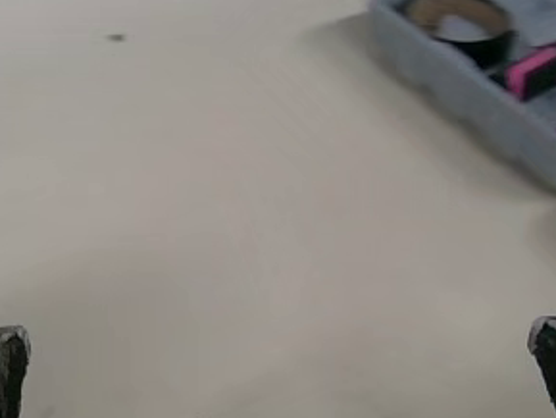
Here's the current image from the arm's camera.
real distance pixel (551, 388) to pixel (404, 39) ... 19.2 cm
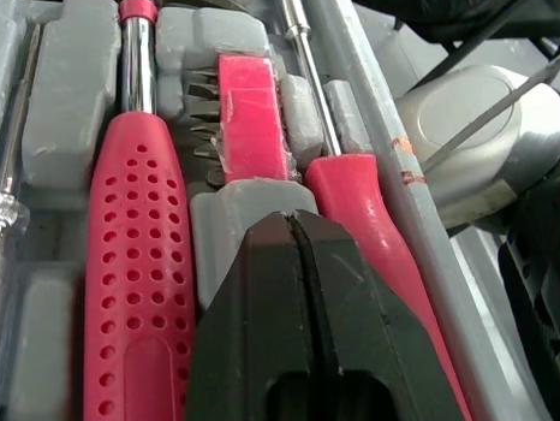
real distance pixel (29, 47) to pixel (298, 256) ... 9.5 cm
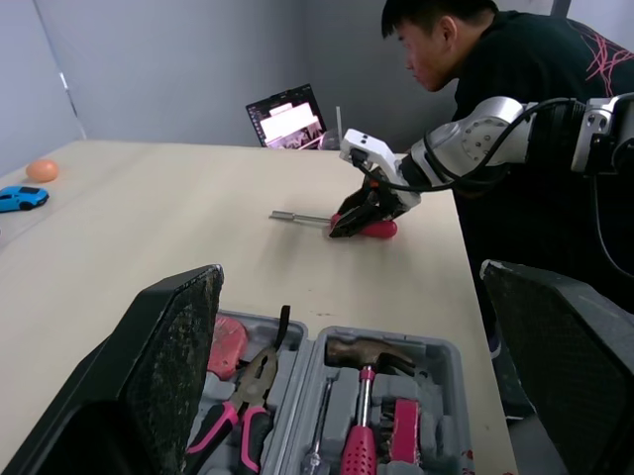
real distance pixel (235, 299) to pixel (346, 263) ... 13.0 cm
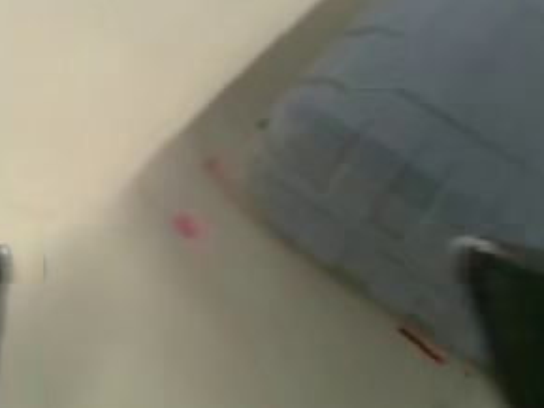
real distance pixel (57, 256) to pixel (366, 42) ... 11.4 cm
